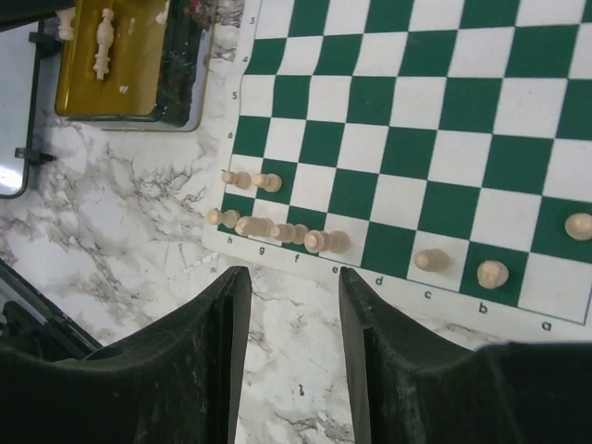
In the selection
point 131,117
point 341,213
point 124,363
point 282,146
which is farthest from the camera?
point 131,117

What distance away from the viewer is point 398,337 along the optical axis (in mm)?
80

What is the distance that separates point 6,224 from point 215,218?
434mm

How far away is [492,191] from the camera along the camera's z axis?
265 mm

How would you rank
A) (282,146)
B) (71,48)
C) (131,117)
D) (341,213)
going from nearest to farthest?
(341,213)
(282,146)
(131,117)
(71,48)

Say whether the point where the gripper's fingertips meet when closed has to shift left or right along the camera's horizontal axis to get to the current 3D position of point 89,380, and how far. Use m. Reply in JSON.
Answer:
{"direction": "left", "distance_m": 0.022}

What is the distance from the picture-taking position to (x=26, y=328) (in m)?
0.538

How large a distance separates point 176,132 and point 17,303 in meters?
0.358

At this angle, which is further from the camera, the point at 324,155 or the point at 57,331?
the point at 57,331

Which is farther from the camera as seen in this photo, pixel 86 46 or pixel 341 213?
pixel 86 46

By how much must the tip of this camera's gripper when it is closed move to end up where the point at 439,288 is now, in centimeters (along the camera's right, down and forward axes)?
(10.2, 2.7, 13.0)

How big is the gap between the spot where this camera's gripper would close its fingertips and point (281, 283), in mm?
201

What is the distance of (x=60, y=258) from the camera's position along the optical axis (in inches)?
20.53

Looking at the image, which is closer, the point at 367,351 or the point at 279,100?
the point at 367,351

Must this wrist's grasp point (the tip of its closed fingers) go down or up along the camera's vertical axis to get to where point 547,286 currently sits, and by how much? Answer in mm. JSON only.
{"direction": "down", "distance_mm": 21}

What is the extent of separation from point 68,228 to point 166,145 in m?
0.196

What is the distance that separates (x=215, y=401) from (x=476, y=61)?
27.7cm

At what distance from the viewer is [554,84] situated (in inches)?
9.83

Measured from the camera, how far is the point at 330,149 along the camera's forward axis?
1.081 ft

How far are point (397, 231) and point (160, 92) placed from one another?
0.242 metres

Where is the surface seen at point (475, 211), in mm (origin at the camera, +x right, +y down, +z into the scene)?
(123, -7, 270)

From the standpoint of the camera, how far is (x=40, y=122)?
1.860 feet

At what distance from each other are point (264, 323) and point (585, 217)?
252 mm

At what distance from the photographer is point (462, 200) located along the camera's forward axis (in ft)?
0.900

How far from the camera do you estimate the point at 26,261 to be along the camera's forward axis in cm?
56.2

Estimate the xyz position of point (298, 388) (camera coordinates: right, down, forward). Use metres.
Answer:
(0.002, 0.138, 0.333)

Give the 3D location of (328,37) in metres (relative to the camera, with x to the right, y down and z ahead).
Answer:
(0.028, -0.155, 0.336)
